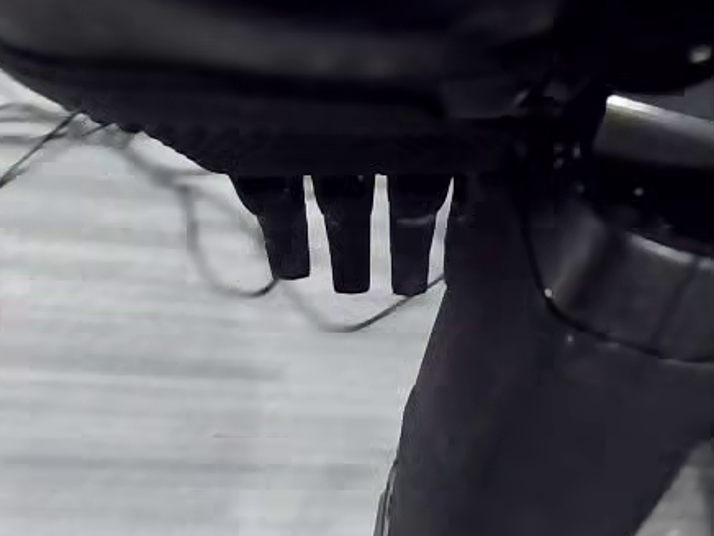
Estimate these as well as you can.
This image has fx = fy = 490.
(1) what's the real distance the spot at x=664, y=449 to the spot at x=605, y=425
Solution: My estimate is 0.010 metres.
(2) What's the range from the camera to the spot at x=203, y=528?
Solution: Looks like 0.526 metres.
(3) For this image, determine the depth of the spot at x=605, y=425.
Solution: That's 0.058 metres.
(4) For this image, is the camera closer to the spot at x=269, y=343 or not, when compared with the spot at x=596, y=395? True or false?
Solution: False
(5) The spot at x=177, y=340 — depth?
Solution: Close to 0.639 metres.
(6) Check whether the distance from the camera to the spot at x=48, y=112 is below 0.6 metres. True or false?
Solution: False
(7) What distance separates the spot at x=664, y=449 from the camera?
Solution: The depth is 0.059 metres.
